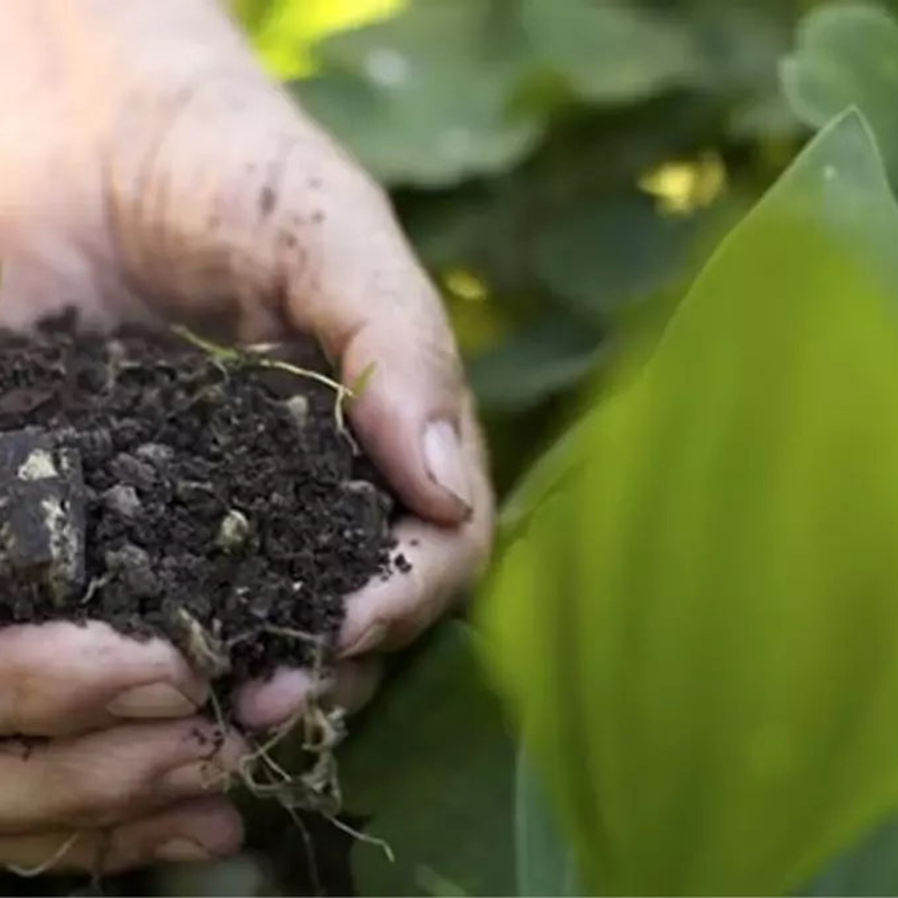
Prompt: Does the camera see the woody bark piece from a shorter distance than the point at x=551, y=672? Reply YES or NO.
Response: NO.

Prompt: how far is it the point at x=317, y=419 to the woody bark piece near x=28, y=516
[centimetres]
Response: 7.0 centimeters or so.

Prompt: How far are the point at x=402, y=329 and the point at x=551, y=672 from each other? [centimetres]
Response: Around 16.9 centimeters.

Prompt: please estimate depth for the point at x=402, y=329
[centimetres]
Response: Looks like 48.5 centimeters.

